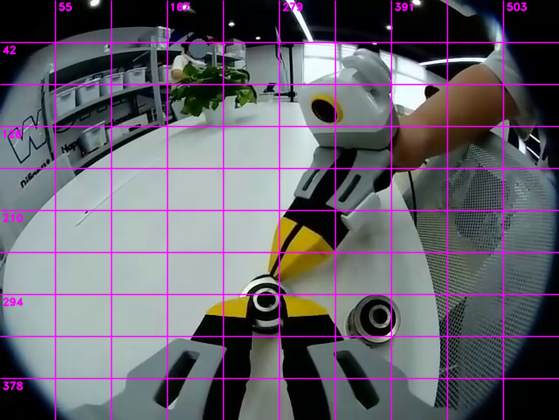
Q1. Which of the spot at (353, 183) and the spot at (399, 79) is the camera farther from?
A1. spot at (399, 79)

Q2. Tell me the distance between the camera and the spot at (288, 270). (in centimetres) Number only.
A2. 14.0

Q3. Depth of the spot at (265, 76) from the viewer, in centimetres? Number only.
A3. 424.4

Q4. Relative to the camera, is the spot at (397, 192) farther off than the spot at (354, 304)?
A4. yes

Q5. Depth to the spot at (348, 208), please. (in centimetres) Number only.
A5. 11.9

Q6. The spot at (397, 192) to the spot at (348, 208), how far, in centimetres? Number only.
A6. 23.0

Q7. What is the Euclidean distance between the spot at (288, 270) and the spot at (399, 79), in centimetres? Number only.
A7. 618.7

